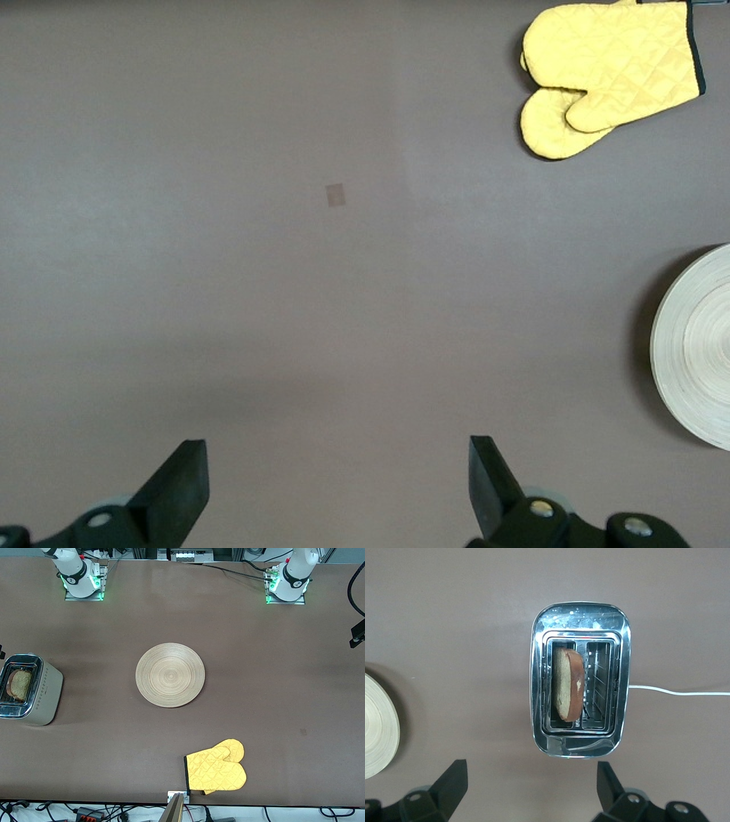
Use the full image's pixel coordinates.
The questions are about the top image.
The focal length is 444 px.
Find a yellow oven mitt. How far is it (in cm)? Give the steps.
Position in the image: (606, 73)
Endpoints: (534, 77), (694, 47)
Apparent size = sqrt((694 - 534)^2 + (77 - 47)^2) = 163 px
Physical size ≈ 21.8 cm
Depth = focal length * physical size / apparent size = 444 * 21.8 / 163 = 59.4 cm
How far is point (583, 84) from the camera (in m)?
0.58
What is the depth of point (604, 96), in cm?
58.2
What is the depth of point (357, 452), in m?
0.63
